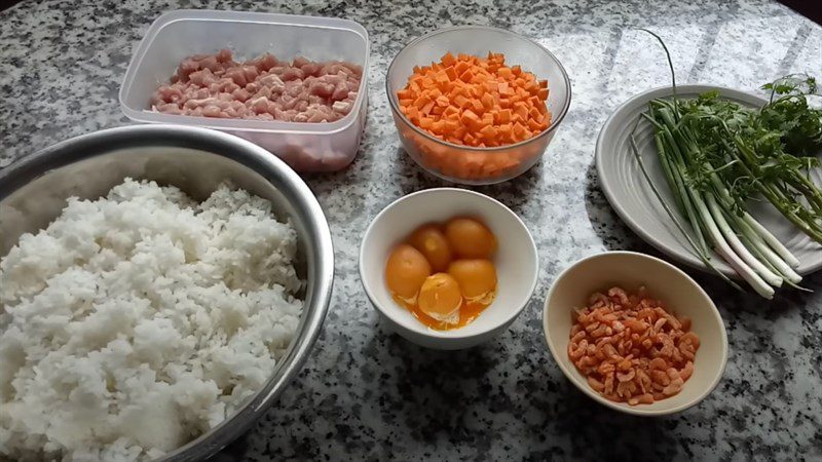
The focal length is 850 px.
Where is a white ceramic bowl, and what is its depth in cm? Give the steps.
Pixel: (658, 289)
Edge pixels: (555, 280), (725, 360)
Apparent size = sqrt((725 - 555)**2 + (360 - 280)**2) = 188 px
Real size ~ 13.0 cm
Distance = focal length * real size / apparent size = 850 * 13.0 / 188 = 58.8 cm
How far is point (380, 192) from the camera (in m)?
0.690
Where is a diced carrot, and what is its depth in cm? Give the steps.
Pixel: (475, 110)
Edge pixels: (401, 104), (549, 116)
Apparent size = sqrt((549 - 401)**2 + (116 - 104)**2) = 148 px
Real size ~ 11.9 cm
Distance = focal length * real size / apparent size = 850 * 11.9 / 148 = 68.3 cm
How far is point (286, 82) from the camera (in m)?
0.715
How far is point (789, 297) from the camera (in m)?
0.642
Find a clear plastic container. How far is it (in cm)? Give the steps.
Pixel: (252, 45)
Edge pixels: (137, 47), (367, 105)
Apparent size = sqrt((367 - 137)**2 + (105 - 47)**2) = 237 px
Real size ~ 20.4 cm
Distance = focal length * real size / apparent size = 850 * 20.4 / 237 = 73.2 cm
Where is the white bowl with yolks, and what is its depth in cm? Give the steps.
Pixel: (503, 260)
Edge pixels: (360, 247), (534, 278)
Apparent size = sqrt((534 - 360)**2 + (278 - 247)**2) = 177 px
Real size ~ 12.6 cm
Distance = focal length * real size / apparent size = 850 * 12.6 / 177 = 60.5 cm
